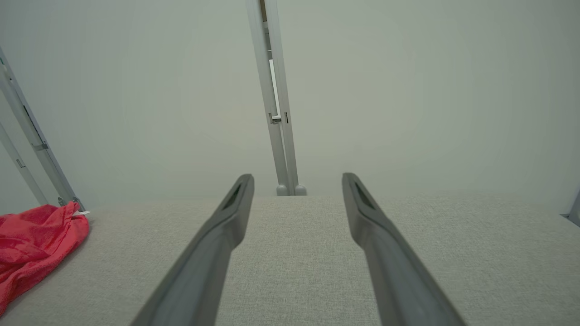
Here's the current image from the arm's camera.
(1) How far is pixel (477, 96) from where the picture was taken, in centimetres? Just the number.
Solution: 60.9
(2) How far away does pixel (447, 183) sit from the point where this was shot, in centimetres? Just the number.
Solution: 71.9
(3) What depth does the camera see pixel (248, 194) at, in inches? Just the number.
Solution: 3.9
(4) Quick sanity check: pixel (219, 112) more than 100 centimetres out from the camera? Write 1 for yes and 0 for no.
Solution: 0
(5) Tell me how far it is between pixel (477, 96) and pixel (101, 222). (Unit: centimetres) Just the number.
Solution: 100.9
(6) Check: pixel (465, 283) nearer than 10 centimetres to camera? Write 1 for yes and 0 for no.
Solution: 0
